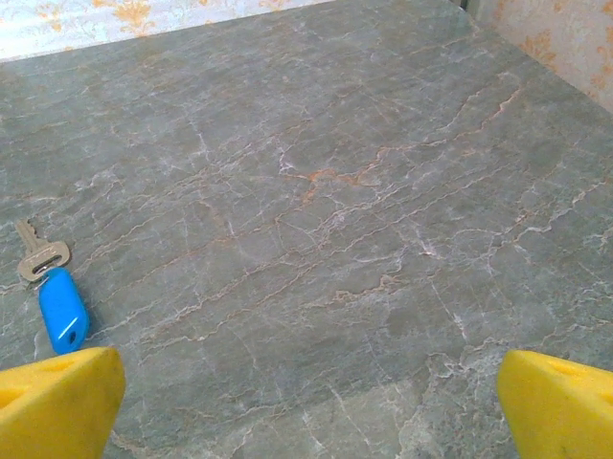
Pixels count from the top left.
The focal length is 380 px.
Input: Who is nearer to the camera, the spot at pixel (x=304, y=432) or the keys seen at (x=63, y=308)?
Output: the spot at pixel (x=304, y=432)
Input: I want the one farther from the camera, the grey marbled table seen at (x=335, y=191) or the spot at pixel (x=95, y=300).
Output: the grey marbled table seen at (x=335, y=191)
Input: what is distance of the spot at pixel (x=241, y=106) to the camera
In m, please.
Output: ~0.28 m
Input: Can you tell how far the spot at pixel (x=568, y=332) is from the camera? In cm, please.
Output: ~16 cm
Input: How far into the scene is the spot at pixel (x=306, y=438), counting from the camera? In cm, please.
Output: ~14 cm
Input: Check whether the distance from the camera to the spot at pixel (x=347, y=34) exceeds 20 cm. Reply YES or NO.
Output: YES
